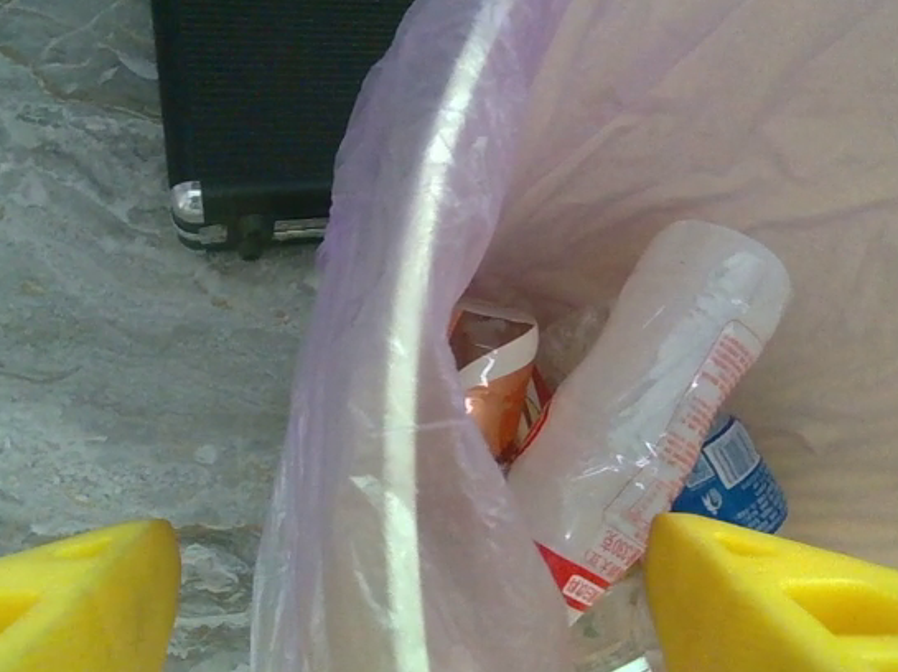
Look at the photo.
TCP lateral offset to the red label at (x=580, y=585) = 5.9 cm right
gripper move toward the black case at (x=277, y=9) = 7.2 cm left / 6.9 cm up / 31.8 cm forward
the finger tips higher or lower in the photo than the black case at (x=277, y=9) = lower
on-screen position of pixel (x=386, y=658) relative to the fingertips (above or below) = below
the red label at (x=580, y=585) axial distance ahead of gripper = 8.9 cm
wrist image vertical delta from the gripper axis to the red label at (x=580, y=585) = 10.7 cm down
